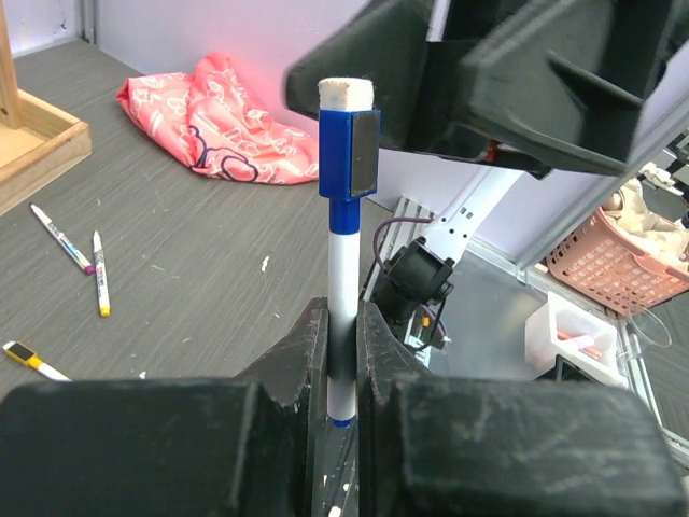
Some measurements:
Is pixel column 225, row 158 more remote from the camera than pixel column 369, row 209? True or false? False.
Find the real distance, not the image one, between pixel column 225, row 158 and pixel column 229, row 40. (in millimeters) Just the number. 266
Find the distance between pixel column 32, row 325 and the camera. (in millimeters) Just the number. 452
